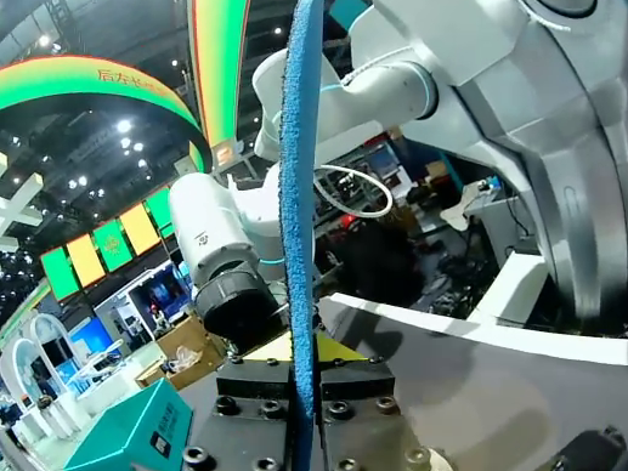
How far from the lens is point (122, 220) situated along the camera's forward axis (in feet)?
18.64

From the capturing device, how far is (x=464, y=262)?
192.1 cm

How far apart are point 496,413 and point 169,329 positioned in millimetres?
3367

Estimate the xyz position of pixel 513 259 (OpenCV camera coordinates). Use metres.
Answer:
(0.766, 0.088, 0.769)

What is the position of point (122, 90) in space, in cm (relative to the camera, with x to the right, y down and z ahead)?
(-339.0, -258.5, 304.0)

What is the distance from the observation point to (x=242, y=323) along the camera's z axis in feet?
0.76

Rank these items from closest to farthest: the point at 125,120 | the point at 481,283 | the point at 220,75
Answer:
the point at 481,283
the point at 125,120
the point at 220,75

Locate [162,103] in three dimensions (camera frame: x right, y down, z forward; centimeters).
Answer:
(-311.2, -271.8, 410.2)

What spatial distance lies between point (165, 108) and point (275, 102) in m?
5.60

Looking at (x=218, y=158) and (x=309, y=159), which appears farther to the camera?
(x=218, y=158)

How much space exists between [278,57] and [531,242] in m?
1.03

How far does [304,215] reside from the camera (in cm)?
7.5

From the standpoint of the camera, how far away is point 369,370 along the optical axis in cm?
8.0

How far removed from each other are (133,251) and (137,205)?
1.29 meters

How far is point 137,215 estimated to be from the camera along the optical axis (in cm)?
590.4

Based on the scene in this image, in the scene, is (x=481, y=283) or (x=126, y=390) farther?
(x=126, y=390)

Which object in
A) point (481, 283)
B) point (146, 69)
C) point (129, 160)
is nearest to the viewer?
point (481, 283)

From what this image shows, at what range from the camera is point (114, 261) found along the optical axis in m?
5.42

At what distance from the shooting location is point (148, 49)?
10.574 ft

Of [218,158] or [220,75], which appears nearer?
[220,75]

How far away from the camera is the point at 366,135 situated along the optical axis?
36.8 cm

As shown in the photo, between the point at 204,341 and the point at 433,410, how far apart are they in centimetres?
315.5

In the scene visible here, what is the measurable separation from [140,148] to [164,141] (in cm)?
71.0
